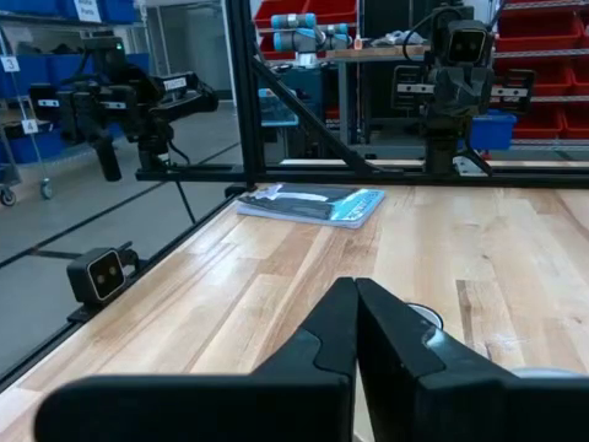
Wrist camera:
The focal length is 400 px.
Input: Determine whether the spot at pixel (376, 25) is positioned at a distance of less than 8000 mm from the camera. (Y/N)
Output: Y
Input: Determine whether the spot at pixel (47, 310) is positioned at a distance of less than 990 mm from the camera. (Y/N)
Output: N
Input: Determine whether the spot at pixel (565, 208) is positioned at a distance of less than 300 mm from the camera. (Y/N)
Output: N
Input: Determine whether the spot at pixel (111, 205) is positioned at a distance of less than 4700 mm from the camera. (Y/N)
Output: Y
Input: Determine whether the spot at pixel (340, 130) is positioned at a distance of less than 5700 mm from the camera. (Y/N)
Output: Y
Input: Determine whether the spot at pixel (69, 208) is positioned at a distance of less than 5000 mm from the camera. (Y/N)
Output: Y
